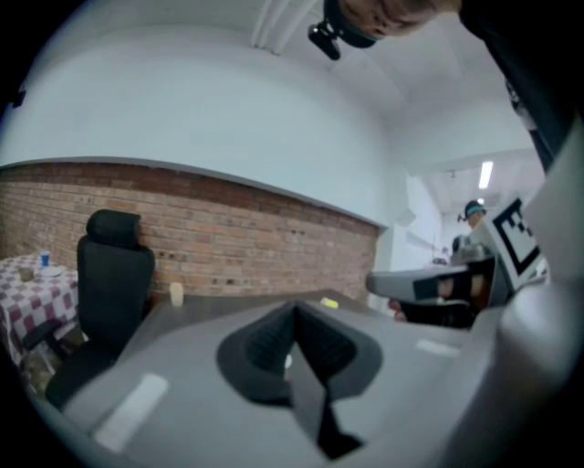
pixel (402, 159) depth value:
51 inches
measured depth of pixel (380, 144):
52 inches
pixel (303, 278) vs pixel (208, 117) farther:
pixel (303, 278)
